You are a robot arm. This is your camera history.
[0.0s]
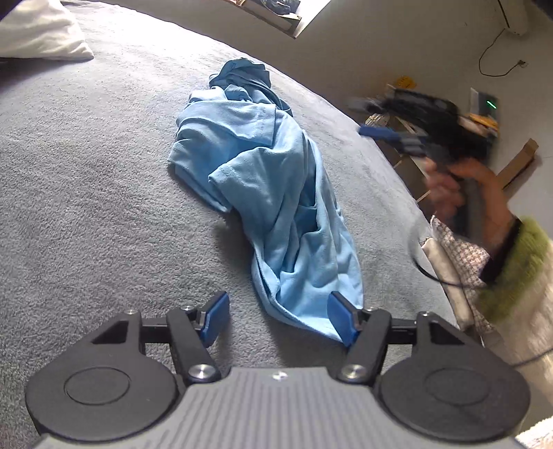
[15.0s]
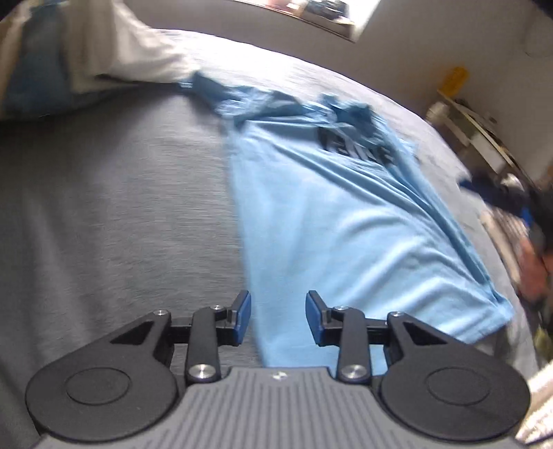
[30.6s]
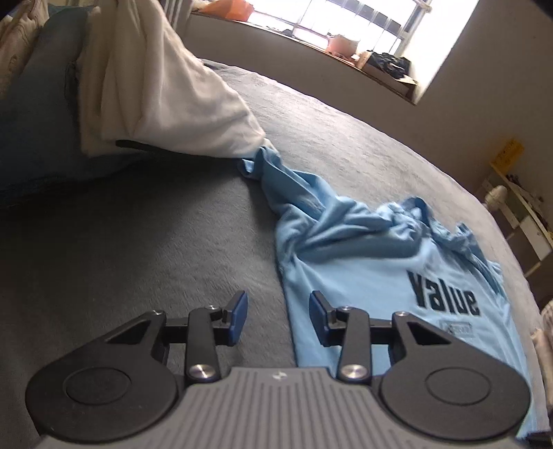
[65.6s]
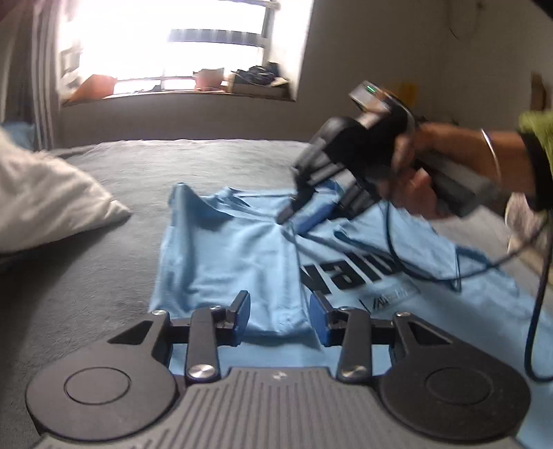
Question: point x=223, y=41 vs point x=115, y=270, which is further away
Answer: Point x=223, y=41.

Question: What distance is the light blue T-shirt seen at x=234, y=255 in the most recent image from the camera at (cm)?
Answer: Around 25.8 centimetres.

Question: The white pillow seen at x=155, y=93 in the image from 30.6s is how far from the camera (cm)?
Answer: Around 16.4 centimetres.

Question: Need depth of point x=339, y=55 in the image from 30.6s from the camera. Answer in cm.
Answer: Around 141.8 centimetres.

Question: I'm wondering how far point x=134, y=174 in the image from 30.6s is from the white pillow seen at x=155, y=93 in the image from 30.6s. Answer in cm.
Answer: Around 9.0 centimetres.

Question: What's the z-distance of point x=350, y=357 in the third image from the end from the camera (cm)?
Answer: Around 6.3 centimetres.

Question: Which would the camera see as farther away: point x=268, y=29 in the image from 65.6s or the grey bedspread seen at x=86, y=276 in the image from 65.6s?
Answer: Point x=268, y=29 in the image from 65.6s.

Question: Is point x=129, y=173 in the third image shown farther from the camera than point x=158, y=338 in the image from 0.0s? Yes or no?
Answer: Yes.

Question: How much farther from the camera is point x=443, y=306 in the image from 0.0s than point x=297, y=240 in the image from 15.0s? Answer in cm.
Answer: 15.8 centimetres.

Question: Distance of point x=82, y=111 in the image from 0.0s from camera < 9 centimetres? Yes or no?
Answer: No.

